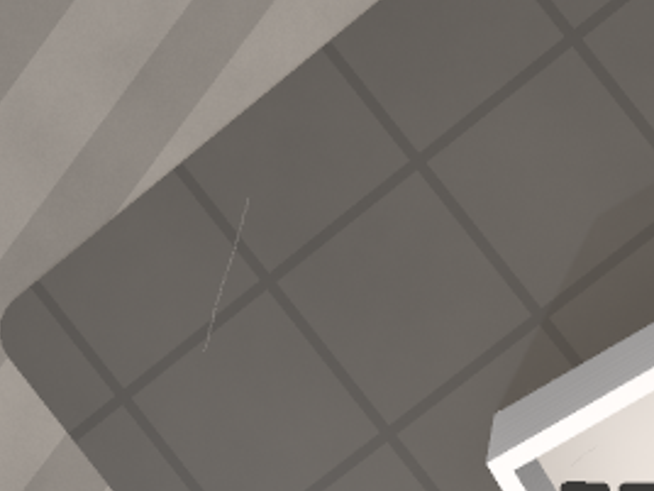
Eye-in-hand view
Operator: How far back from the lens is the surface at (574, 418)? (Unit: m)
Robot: about 0.158 m
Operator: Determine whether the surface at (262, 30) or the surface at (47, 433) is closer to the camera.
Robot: the surface at (262, 30)
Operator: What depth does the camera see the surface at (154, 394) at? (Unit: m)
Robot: about 0.216 m
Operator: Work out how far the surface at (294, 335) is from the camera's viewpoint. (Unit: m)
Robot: about 0.201 m
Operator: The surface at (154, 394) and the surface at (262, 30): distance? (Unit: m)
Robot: about 0.100 m
